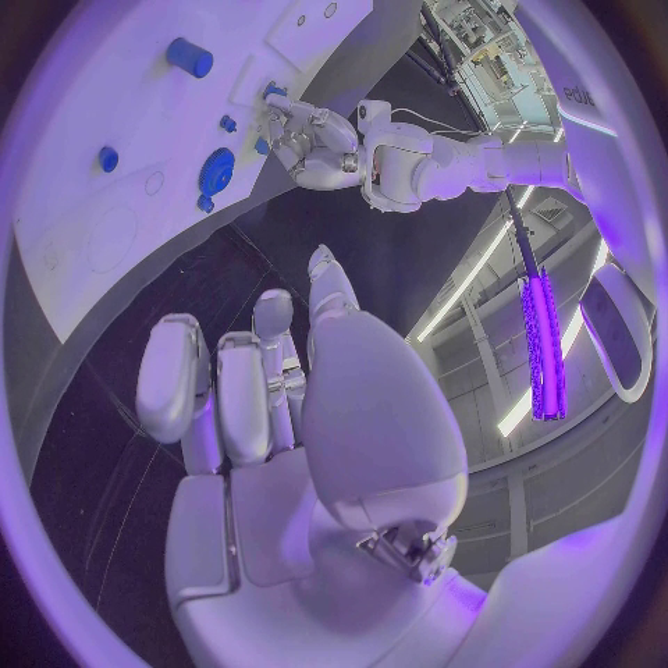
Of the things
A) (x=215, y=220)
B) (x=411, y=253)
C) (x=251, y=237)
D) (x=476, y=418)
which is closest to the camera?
(x=215, y=220)

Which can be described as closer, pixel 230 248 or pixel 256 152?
pixel 256 152

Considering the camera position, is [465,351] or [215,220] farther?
[465,351]

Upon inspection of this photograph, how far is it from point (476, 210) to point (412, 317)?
2.837 feet

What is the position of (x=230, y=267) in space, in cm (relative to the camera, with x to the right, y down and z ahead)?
(-43.1, -23.4, 74.5)

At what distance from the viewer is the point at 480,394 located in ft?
6.754

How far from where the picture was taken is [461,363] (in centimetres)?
229.6

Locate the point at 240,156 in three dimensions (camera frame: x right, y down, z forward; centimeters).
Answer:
(-13.9, -22.5, 22.7)

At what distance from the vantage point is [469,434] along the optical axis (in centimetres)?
194.0

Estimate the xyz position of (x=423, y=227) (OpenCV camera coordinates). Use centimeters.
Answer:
(60.6, -53.8, 102.2)

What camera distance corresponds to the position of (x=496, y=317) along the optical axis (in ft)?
7.065

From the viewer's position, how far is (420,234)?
3.405 feet

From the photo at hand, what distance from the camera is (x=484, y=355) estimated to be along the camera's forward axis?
179.4 centimetres

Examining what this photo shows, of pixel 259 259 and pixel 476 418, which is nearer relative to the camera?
pixel 259 259

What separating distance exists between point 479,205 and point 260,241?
1.545 m

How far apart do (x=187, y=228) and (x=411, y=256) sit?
1168 mm

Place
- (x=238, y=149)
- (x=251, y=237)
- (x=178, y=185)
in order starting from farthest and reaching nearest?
(x=251, y=237), (x=238, y=149), (x=178, y=185)

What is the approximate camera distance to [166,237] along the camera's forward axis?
0.187 meters

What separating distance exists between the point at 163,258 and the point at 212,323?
1.899 feet

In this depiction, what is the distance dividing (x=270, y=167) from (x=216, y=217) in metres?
0.162

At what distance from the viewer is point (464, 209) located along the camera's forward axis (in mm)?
1019

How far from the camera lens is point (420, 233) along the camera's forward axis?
1.033 metres

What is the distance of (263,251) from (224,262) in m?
0.190
